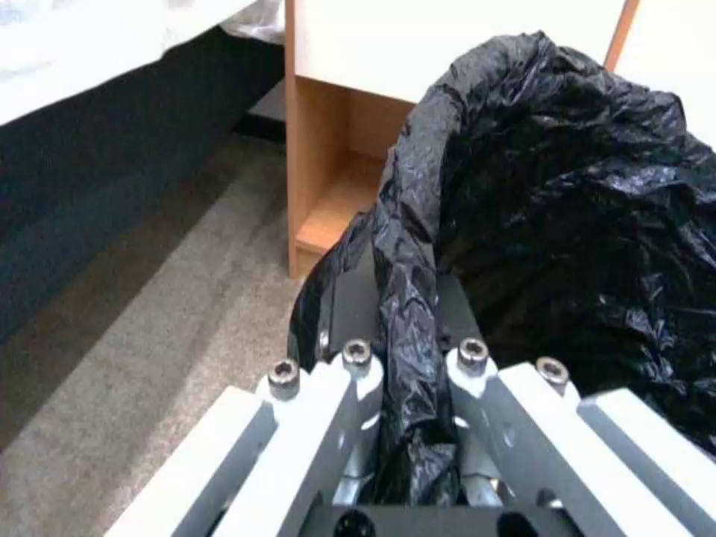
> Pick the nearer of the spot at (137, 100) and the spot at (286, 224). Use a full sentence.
Between the spot at (137, 100) and the spot at (286, 224), the one closer to the camera is the spot at (137, 100).
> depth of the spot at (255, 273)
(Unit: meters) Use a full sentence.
Seen from the camera, the spot at (255, 273) lies at a depth of 0.666m.
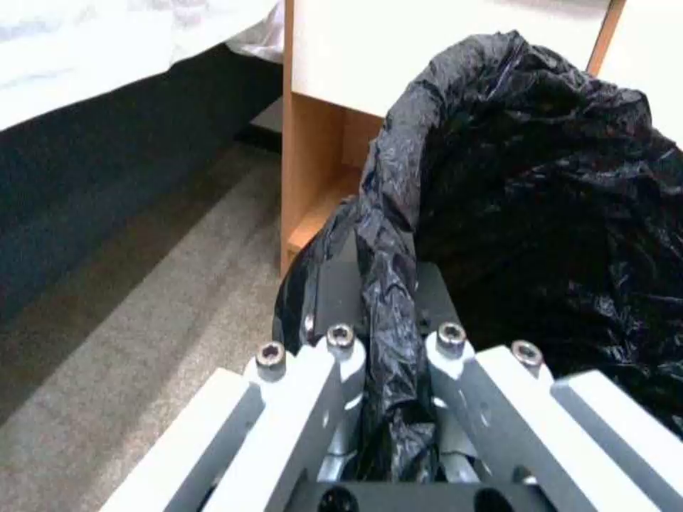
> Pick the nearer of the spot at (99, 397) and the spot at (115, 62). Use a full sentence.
Between the spot at (99, 397) and the spot at (115, 62), the one closer to the camera is the spot at (115, 62).
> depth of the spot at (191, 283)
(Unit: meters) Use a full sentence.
Seen from the camera, the spot at (191, 283) lies at a depth of 0.644m.
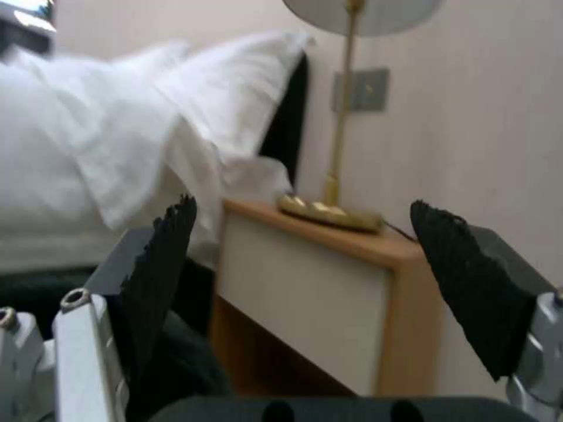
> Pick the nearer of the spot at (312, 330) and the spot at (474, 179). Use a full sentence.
Between the spot at (312, 330) and the spot at (474, 179), the one closer to the camera is the spot at (312, 330).
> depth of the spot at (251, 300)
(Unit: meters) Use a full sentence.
Seen from the camera, the spot at (251, 300) lies at a depth of 0.549m.
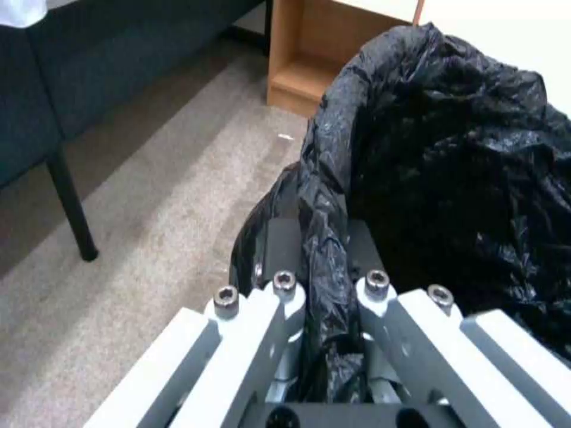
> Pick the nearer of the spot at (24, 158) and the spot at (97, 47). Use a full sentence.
Between the spot at (24, 158) and the spot at (97, 47), the one closer to the camera is the spot at (24, 158).
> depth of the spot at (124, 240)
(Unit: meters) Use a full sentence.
Seen from the camera, the spot at (124, 240) lies at a depth of 0.576m.
